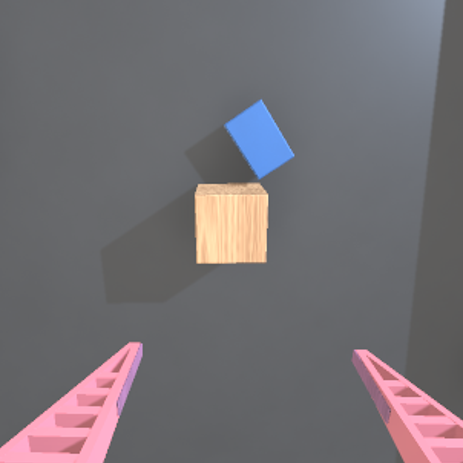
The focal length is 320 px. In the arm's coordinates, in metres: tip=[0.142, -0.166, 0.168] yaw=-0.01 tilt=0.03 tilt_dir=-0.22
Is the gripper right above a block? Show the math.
Block: at (230, 223)
Where the gripper would land: (233, 251)
Offset right in the picture ≈ -0.002 m
Offset up in the picture ≈ 0.019 m
Picture right, in the arm's axes = (cos(yaw), sin(yaw)) = (cos(-0.01), sin(-0.01)) = (1.000, -0.010)
Picture up, in the arm's axes = (-sin(yaw), cos(yaw)) = (0.010, 1.000)
Move = offset right × picture right + offset up × picture up = -0.002 × (1.000, -0.010) + 0.019 × (0.010, 1.000) = (-0.002, 0.019) m
New position = tip + move = (0.142, -0.166) + (-0.002, 0.019) = (0.140, -0.147) m
Distance to move = √((-0.002)² + 0.019²) = 0.019 m
Lined up (within 0.02 m)? 0.019 < 0.02, so yes
